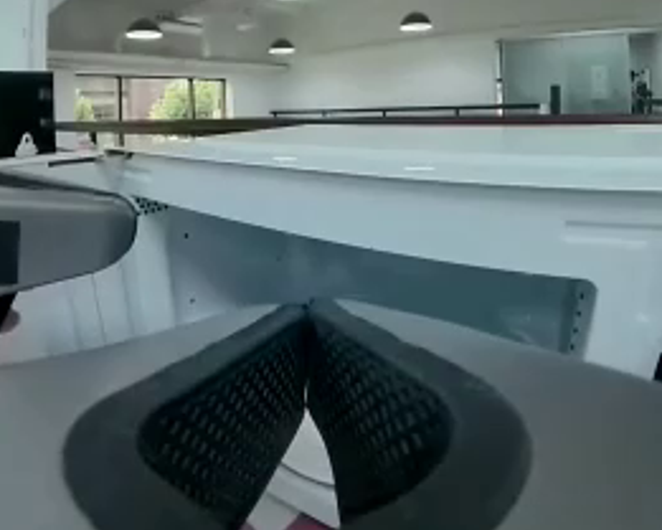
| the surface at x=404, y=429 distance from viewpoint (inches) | 3 |
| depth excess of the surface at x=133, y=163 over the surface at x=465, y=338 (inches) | 6 |
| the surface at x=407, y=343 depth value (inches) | 4 |
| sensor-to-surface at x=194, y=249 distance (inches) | 14 |
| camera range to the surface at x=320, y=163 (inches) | 6 |
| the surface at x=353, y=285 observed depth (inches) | 19 |
